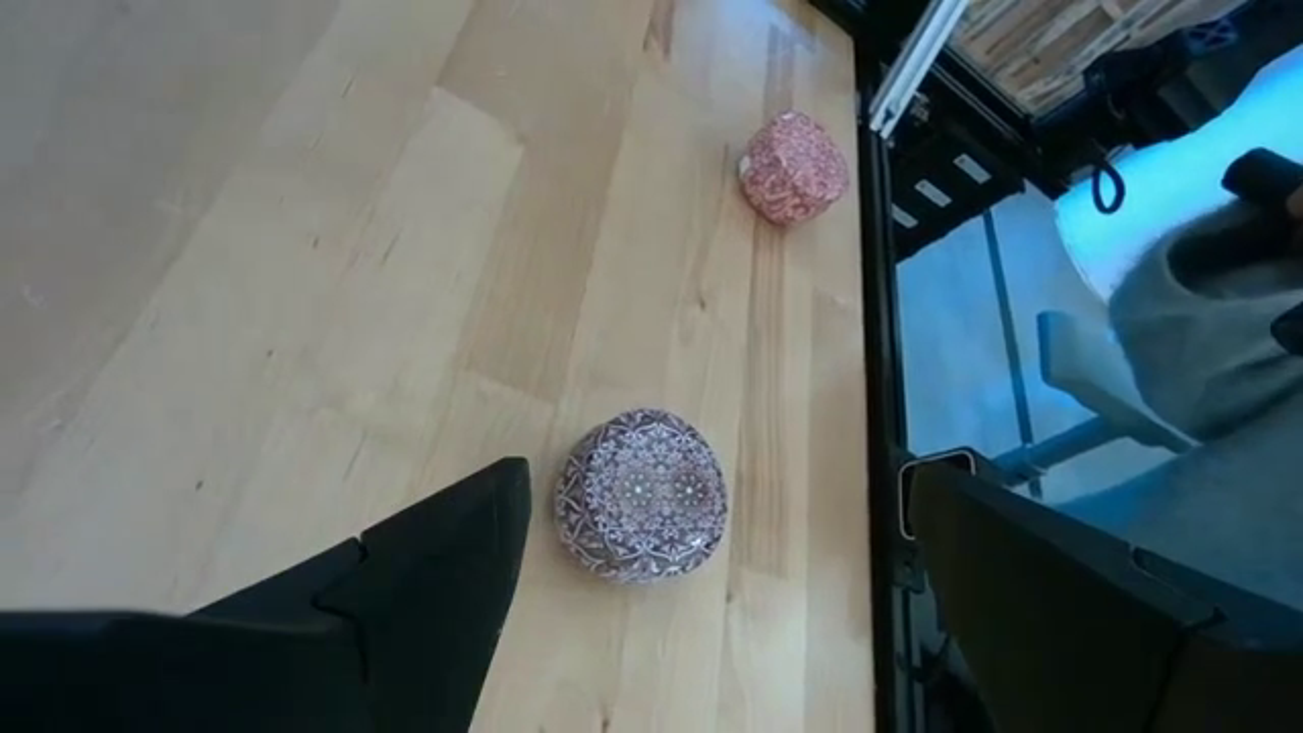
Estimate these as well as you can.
### If a horizontal line sweeps up the photo from its bottom edge, which would it touch first, the pink puck seen at (795, 174) or the purple patterned puck seen at (640, 491)?
the purple patterned puck

### Suppose a person claims the purple patterned puck seen at (640, 491) is farther from the lens than the pink puck seen at (795, 174). Is that person right or wrong?
wrong

